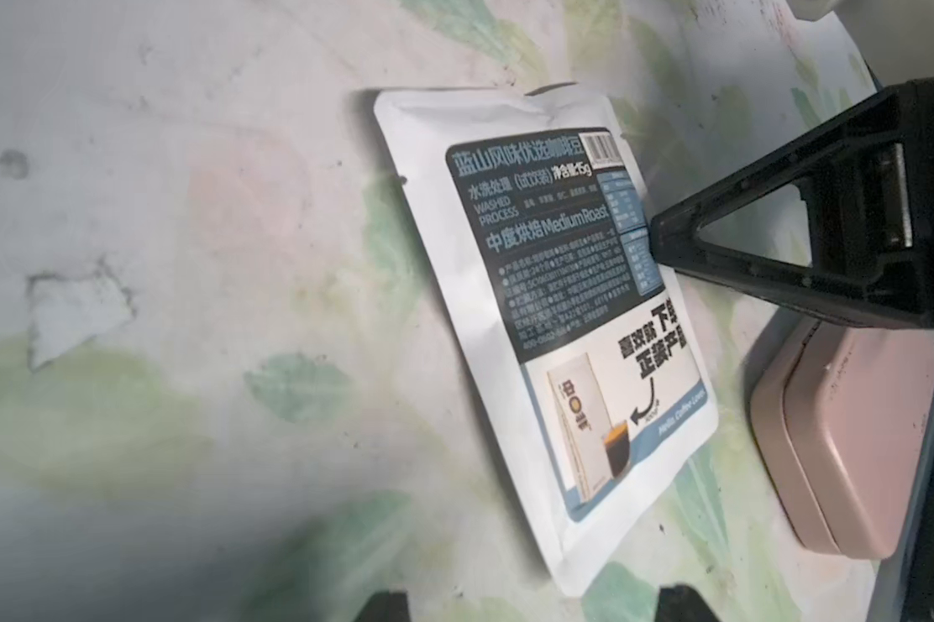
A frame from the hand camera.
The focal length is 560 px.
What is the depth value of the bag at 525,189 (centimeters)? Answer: Maybe 16.0 centimeters.
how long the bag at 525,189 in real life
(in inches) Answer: It's 4.8 inches long.
